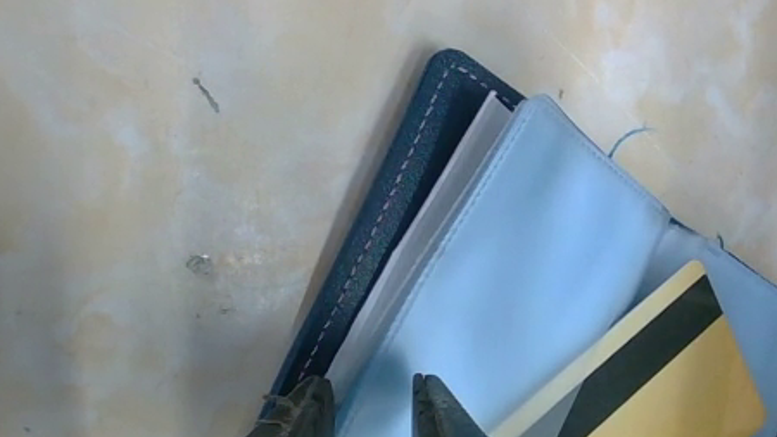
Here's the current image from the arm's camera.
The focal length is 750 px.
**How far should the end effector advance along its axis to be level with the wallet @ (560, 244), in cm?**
Approximately 2.4 cm.

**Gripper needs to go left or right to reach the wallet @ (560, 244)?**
Right.

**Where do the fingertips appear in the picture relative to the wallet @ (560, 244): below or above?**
Below.

